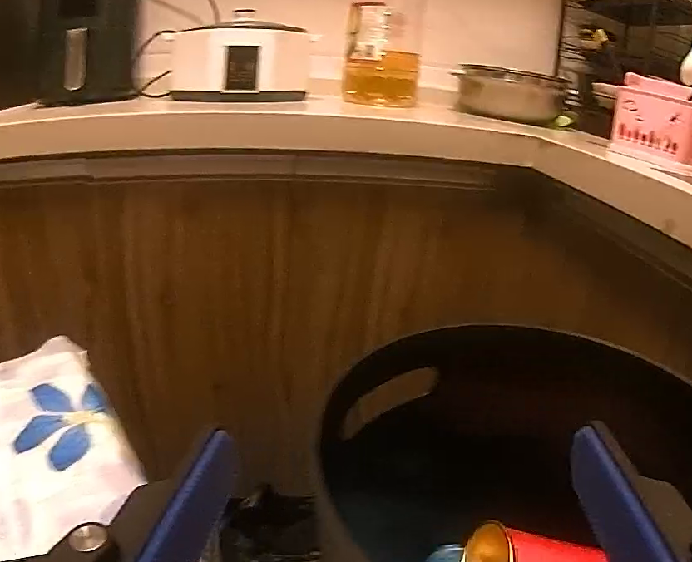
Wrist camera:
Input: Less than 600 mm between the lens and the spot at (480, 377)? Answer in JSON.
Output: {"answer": true}
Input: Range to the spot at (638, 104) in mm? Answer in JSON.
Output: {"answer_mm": 661}
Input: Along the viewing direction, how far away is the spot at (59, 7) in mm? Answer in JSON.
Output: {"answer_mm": 782}
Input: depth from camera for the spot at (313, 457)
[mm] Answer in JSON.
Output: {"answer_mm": 189}
